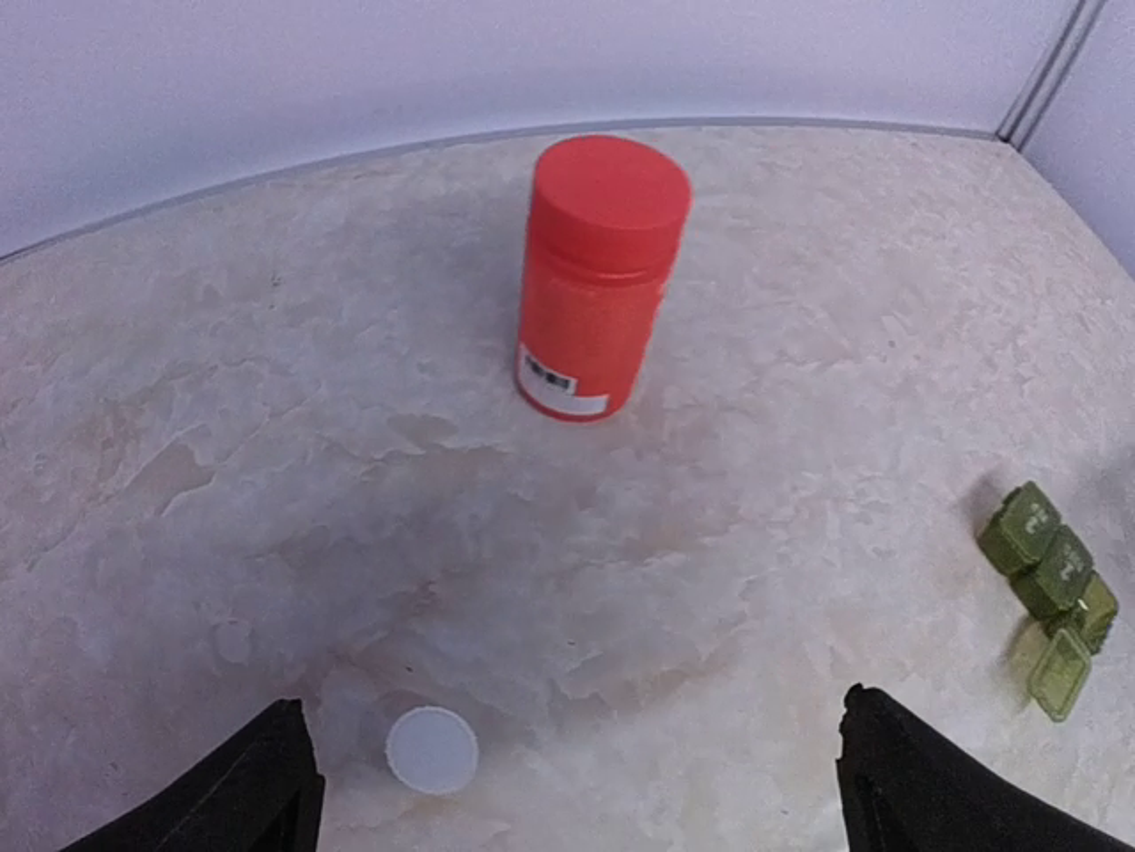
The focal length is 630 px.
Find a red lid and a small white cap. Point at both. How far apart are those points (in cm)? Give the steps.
Red lid: pixel (609, 196), depth ≈ 18.2 cm
Small white cap: pixel (431, 744), depth ≈ 17.9 cm
Gap in the image plane ≈ 18.0 cm
Depth gap = 18.2 − 17.9 = 0.3 cm
Distance = √(gap in the image plane² + depth gap²) = √(18.0² + 0.3²) = 18.0 cm
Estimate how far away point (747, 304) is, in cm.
31.6
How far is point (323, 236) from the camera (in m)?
0.309
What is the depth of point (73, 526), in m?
0.207
